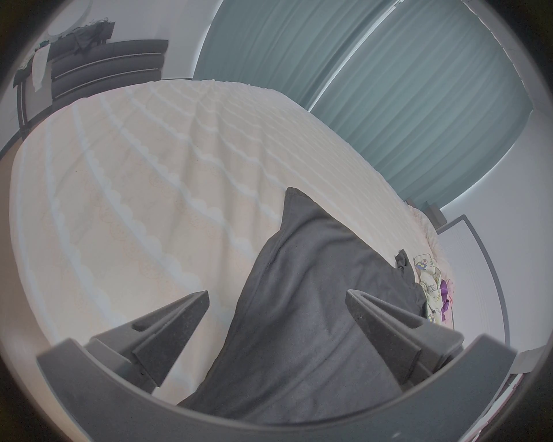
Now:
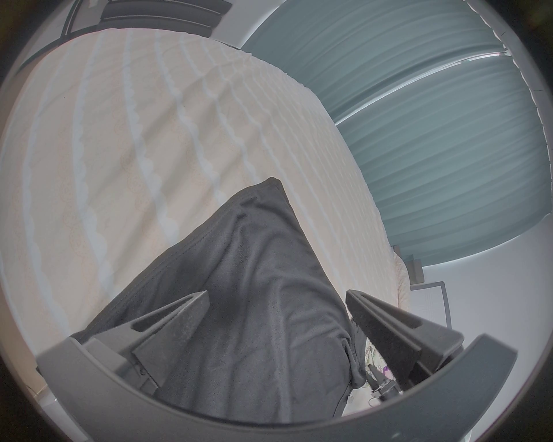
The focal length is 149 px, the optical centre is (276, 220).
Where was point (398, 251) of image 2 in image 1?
[412, 202]
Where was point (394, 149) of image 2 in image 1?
[370, 112]
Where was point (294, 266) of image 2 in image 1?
[338, 241]
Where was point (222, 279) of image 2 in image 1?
[297, 267]
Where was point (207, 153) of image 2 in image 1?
[238, 177]
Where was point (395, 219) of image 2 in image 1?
[398, 175]
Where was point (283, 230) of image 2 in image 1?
[319, 217]
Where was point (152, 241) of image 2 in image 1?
[235, 259]
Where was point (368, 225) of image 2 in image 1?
[377, 190]
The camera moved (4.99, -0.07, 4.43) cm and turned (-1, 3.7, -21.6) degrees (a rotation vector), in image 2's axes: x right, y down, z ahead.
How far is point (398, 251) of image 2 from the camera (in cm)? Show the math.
In image 1: (412, 202)
Lens distortion: too large to triangulate
Estimated depth ~ 134.3 cm
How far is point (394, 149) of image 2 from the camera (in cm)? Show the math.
In image 1: (370, 112)
Lens distortion: too large to triangulate
Estimated depth ~ 100.4 cm
